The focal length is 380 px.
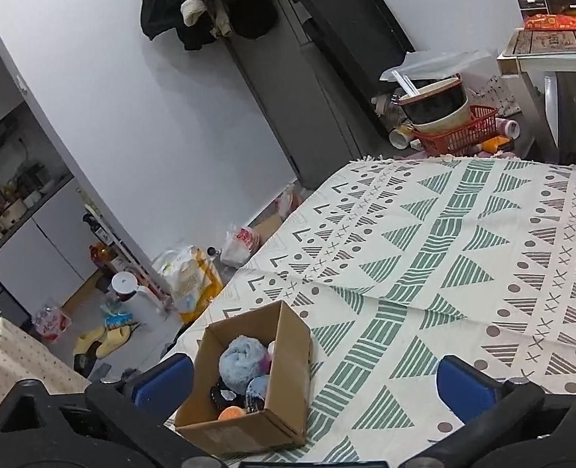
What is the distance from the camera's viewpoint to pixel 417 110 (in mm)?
796

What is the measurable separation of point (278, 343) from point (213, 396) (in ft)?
0.49

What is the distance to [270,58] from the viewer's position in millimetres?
1605

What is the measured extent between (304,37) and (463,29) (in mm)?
667

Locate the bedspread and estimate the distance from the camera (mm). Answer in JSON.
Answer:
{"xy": [480, 255], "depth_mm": 524}

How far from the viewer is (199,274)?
5.081 ft

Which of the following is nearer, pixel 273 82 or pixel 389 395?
pixel 389 395

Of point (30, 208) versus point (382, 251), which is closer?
point (382, 251)

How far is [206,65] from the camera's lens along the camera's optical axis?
65.52 inches

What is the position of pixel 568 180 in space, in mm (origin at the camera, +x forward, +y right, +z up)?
(541, 495, 108)

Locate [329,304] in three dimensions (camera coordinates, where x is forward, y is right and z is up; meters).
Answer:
(0.624, 0.069, -0.117)

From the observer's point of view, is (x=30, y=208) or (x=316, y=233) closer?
(x=316, y=233)

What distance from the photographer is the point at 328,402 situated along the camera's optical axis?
467mm

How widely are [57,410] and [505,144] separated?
89.1 cm

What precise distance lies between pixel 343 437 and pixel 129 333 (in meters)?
1.61

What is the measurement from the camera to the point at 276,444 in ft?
1.38

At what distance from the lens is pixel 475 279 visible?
19.46 inches

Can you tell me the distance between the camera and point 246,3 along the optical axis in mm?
1326

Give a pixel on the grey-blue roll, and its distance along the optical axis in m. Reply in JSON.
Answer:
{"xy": [243, 361], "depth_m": 0.527}
